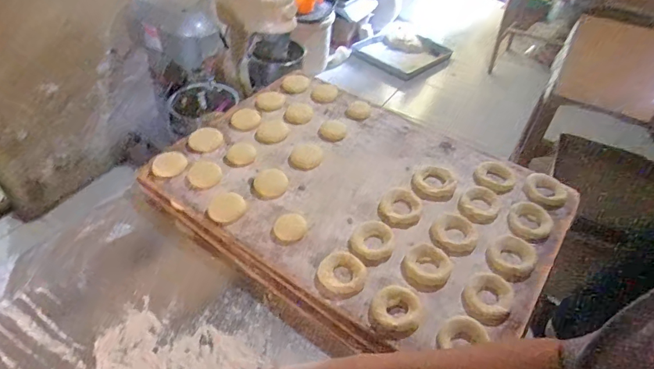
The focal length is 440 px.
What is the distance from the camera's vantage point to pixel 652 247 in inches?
39.75

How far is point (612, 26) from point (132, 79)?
2.087 meters

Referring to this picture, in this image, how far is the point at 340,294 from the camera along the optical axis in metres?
0.580

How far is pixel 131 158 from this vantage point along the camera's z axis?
1.975 metres

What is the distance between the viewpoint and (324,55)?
8.787 feet

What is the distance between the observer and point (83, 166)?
1.845m

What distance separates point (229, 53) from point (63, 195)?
0.913 m

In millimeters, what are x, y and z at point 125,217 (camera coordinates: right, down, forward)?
(-312, 51, 685)

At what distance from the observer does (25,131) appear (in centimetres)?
168.0

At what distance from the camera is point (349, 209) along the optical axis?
0.695 meters

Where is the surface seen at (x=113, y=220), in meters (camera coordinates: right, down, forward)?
(-0.327, 0.055, 0.678)

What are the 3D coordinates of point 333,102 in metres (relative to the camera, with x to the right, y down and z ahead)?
(0.014, -0.164, 0.885)

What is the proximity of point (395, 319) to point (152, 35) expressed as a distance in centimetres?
153.8

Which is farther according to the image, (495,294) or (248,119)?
(248,119)

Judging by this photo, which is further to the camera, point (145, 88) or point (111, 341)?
point (145, 88)

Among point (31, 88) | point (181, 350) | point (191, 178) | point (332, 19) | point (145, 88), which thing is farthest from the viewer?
point (332, 19)

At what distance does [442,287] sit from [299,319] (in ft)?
0.643

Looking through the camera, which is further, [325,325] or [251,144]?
[251,144]

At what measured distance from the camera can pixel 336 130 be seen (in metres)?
0.821

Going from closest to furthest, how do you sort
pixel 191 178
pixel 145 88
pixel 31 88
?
pixel 191 178 < pixel 31 88 < pixel 145 88

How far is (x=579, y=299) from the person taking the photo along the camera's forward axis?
1.065 metres

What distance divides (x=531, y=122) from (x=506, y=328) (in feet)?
4.552

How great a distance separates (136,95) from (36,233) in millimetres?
711
